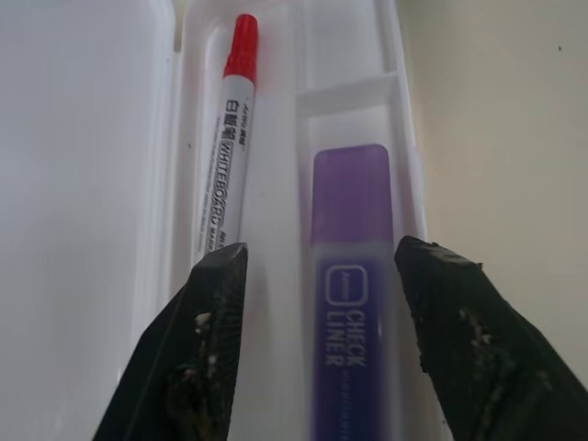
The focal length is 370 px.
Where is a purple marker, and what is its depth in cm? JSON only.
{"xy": [352, 201], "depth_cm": 11.1}
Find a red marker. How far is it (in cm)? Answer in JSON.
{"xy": [223, 197], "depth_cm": 13.8}
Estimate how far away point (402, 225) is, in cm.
12.4
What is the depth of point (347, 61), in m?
0.146
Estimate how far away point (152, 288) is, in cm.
13.8
